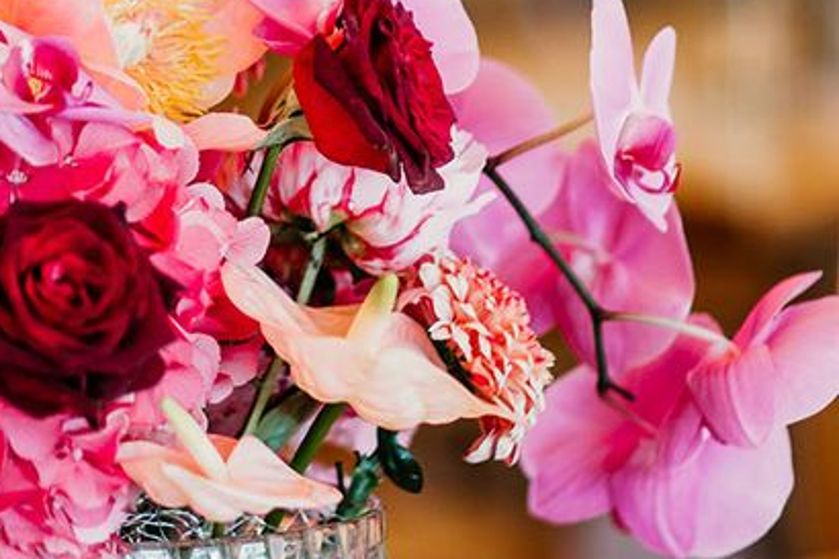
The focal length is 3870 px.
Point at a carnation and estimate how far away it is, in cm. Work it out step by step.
Location: (483, 347)
Edge pixels: (440, 254), (520, 449)
Apparent size = sqrt((520 - 440)^2 + (449 - 254)^2) = 211 px
True size ≈ 5.5 cm
Distance from the camera = focal length * true size / apparent size = 3870 * 5.5 / 211 = 100.9 cm
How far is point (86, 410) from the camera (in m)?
0.940
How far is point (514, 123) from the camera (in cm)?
108.6
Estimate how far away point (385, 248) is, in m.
1.017
